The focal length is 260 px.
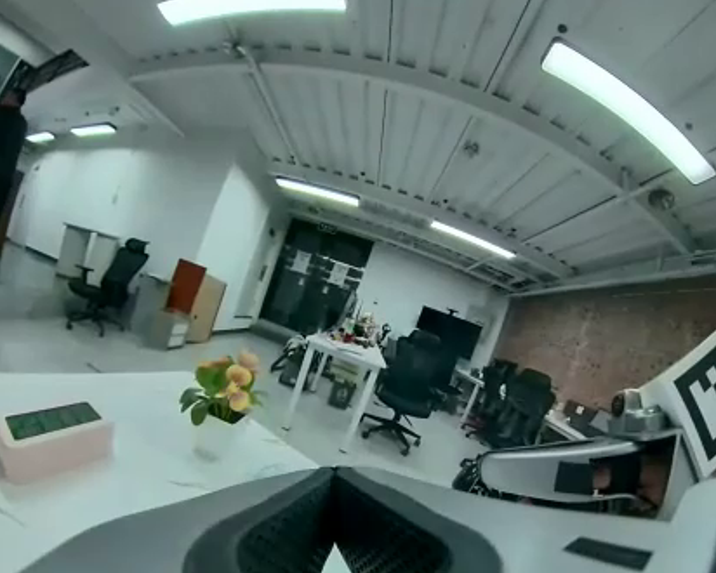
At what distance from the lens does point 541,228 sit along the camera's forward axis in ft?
10.24

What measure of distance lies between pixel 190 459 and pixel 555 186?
3266 mm

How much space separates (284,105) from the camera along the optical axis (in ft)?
8.46

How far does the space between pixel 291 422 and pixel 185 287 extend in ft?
6.88

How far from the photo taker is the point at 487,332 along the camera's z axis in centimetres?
468.9

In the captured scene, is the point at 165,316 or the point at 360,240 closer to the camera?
the point at 165,316

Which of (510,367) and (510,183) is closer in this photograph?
(510,183)

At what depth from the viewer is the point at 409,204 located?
375.8cm

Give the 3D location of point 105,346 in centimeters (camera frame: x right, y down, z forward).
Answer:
(-231.8, 44.7, 174.3)

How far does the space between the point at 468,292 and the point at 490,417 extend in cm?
261.4

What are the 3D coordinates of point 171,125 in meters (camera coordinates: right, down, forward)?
(-2.353, -2.246, 2.813)

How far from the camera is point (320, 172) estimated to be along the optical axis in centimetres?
380.9

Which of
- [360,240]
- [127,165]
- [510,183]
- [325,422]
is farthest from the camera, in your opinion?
[360,240]

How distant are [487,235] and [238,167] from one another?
139.44 inches

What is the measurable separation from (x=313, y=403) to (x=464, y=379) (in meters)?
2.95

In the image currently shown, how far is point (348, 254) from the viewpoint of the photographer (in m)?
4.87

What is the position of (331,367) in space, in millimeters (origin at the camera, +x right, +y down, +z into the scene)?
(-352, 1071, 3346)

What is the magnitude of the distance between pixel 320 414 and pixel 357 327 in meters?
1.10

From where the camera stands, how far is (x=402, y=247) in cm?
482.7

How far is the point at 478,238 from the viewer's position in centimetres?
341.6

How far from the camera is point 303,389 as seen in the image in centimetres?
277.5

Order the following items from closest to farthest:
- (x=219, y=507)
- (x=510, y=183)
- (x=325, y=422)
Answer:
(x=219, y=507)
(x=325, y=422)
(x=510, y=183)

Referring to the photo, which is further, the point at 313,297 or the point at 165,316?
the point at 313,297
